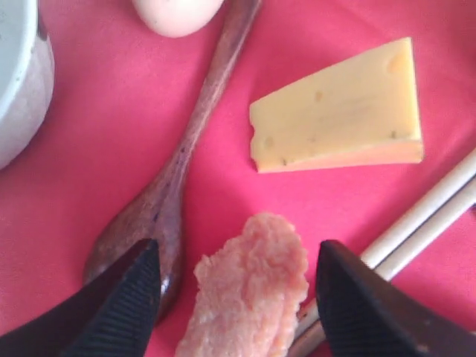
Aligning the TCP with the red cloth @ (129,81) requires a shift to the left.
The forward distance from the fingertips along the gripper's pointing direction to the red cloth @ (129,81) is 7.7 centimetres.
